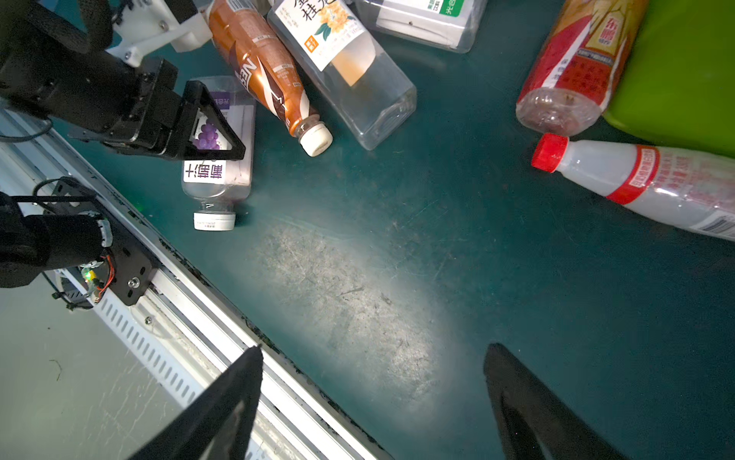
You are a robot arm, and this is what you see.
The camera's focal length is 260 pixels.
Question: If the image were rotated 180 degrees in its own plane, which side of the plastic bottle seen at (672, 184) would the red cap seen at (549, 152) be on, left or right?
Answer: Right.

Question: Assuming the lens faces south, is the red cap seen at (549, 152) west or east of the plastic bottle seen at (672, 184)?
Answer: East.

